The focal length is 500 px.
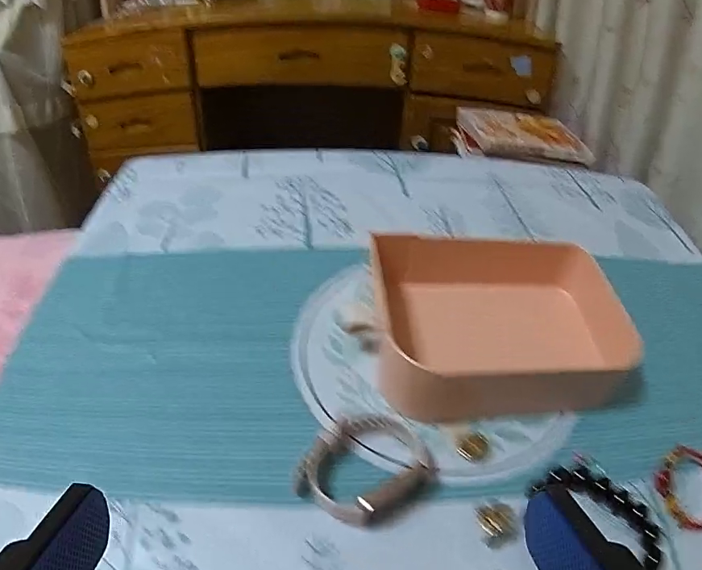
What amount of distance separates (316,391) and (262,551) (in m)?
0.110

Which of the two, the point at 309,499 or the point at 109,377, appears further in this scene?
the point at 109,377

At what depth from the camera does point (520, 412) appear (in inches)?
11.56

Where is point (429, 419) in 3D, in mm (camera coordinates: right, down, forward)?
(49, 80, 290)

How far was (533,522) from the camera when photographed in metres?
0.102

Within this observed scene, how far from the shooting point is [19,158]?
1.060 m

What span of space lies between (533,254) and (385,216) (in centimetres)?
14.9

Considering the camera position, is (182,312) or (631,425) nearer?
(631,425)

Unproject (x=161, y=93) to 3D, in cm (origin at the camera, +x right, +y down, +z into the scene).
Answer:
(-44.6, -47.9, 108.2)

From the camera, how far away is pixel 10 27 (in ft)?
2.964

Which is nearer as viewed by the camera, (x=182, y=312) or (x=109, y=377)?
(x=109, y=377)

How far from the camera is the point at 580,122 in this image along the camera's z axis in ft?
3.283

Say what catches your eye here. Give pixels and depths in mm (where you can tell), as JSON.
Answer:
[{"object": "watch", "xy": [367, 475]}, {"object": "empty pink tray", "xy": [508, 327], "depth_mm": 356}, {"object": "wooden desk", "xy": [305, 68], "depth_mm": 1060}, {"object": "red cord bracelet", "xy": [692, 487]}, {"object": "black bead bracelet", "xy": [612, 499]}]

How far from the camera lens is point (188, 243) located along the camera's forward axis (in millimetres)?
424

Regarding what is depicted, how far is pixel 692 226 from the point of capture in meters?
0.643

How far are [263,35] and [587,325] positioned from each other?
3.140 ft

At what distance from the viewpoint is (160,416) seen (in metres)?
0.286

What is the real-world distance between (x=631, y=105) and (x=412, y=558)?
34.75 inches
